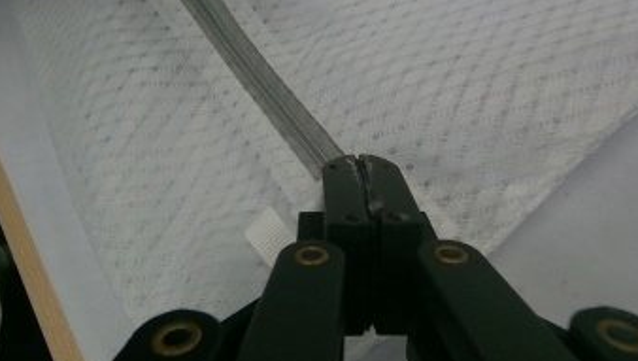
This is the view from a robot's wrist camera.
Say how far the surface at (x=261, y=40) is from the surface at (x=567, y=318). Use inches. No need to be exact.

5 in

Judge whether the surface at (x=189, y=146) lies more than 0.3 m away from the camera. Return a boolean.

false

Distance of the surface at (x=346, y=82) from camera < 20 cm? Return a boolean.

true

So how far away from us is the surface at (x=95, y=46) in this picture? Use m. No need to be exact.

0.17 m

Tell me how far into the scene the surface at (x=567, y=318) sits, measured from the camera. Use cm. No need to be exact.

9 cm

